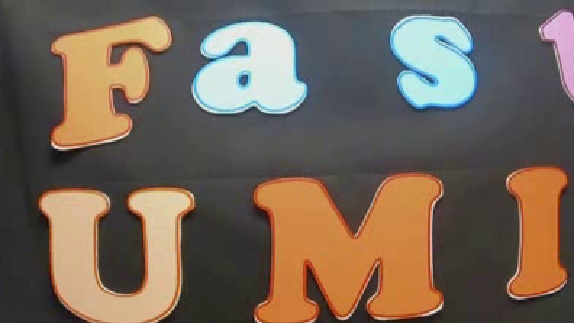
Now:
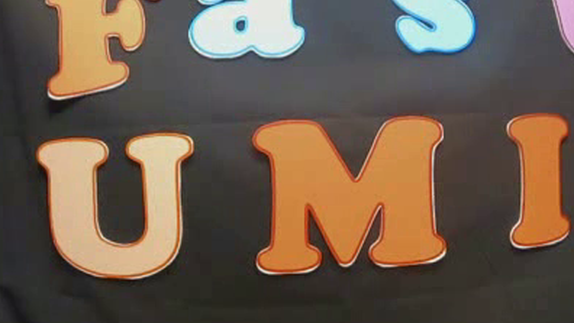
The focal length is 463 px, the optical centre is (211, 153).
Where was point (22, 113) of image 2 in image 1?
[25, 161]
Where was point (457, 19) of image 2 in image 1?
[458, 73]
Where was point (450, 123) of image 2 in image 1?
[449, 179]
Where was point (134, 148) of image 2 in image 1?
[135, 201]
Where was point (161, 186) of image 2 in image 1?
[162, 239]
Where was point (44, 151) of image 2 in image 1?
[46, 200]
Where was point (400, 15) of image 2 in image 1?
[402, 70]
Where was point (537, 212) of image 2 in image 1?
[534, 264]
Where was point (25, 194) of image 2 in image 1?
[26, 240]
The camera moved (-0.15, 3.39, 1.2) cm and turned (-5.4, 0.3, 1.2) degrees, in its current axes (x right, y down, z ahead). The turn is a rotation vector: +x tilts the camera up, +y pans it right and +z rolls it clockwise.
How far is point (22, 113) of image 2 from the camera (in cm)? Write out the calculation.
Same point in image 1: (25, 161)
Lens distortion: too large to triangulate
Depth by eye ~ 97.7 cm
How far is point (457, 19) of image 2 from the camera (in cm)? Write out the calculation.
Same point in image 1: (458, 73)
Lens distortion: too large to triangulate
Depth by eye ~ 86.1 cm
